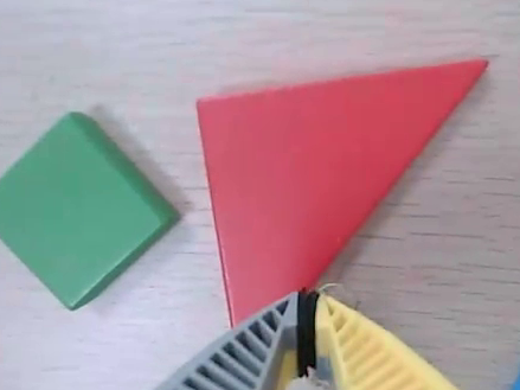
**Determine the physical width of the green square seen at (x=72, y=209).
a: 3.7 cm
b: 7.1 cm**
a

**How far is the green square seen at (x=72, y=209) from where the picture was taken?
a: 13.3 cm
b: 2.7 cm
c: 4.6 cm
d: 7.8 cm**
a

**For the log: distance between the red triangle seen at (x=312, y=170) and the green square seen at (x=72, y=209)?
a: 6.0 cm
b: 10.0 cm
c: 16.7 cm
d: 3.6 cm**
a

